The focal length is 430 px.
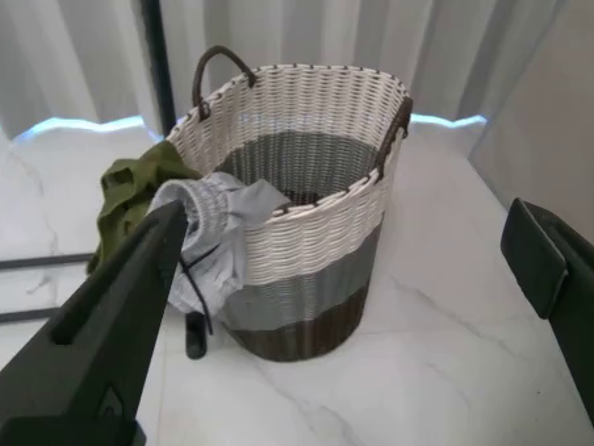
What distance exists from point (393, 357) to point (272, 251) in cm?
46.7

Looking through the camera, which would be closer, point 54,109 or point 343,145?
point 343,145

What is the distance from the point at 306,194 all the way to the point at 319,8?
58.4cm

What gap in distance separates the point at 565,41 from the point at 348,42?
0.569 meters

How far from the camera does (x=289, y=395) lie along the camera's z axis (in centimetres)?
80.4

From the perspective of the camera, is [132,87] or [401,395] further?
[132,87]

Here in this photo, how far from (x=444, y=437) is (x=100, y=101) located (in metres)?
1.292

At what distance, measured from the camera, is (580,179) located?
987mm

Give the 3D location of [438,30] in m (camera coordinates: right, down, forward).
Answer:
(0.427, -0.581, 1.261)

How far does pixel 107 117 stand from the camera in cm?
136.7

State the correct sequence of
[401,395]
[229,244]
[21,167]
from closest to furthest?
[229,244] → [401,395] → [21,167]

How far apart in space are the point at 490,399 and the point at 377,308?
0.943 feet

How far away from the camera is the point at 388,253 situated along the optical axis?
3.510 feet

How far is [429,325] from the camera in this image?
93.0 cm

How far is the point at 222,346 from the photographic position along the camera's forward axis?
0.863 meters

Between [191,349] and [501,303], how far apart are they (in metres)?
0.710

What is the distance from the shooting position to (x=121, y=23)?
3.818ft

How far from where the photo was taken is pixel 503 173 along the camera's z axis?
123.4 centimetres

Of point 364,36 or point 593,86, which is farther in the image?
point 364,36

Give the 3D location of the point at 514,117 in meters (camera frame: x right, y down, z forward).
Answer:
(0.629, -0.305, 1.199)

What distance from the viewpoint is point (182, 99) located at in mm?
1315

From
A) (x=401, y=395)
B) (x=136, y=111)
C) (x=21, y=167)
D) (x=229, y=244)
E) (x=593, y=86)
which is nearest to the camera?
(x=229, y=244)

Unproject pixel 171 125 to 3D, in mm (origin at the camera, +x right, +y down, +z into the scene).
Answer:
(-205, -159, 700)
